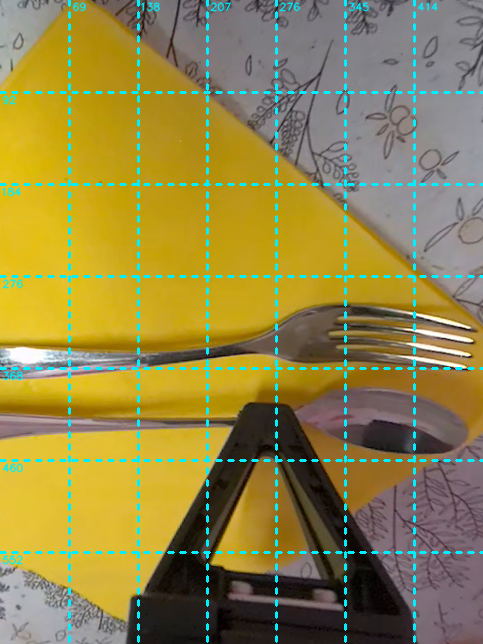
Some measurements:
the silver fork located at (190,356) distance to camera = 21.4 centimetres
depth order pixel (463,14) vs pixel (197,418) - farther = pixel (197,418)
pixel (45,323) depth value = 20.9 centimetres
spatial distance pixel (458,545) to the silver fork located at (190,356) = 14.7 centimetres
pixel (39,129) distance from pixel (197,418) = 11.5 centimetres
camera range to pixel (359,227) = 20.5 centimetres
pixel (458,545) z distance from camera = 28.4 centimetres
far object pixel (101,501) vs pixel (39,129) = pixel (101,501)
